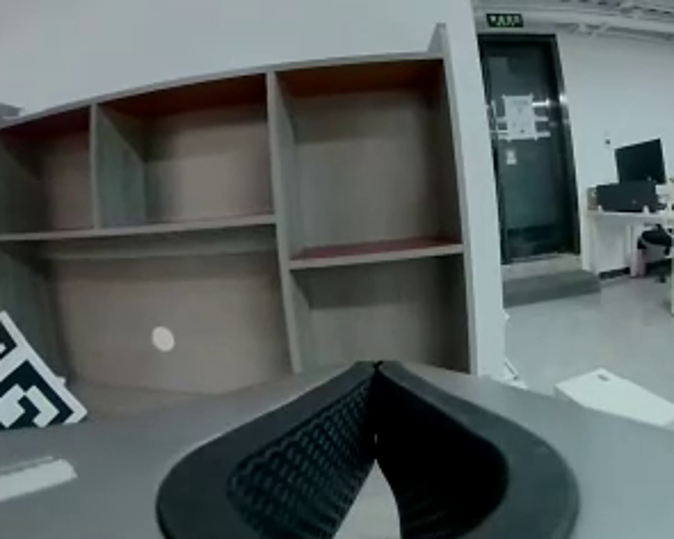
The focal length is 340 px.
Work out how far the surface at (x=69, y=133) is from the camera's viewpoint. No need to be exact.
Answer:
Depth: 59 cm.
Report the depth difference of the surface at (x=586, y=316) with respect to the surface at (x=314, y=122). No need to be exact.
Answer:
The surface at (x=586, y=316) is 179 cm farther back.
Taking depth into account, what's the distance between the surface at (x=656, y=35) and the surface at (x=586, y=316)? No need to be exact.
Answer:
Around 339 cm, point to point.
